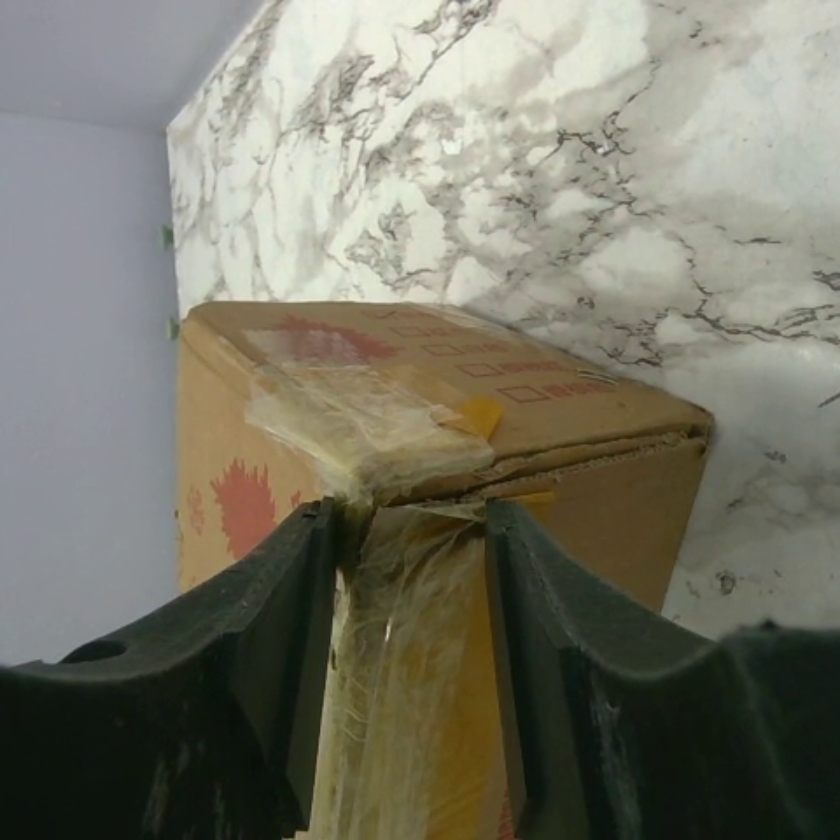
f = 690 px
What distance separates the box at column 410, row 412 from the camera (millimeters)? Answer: 158
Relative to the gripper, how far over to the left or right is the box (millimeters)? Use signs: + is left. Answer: +2
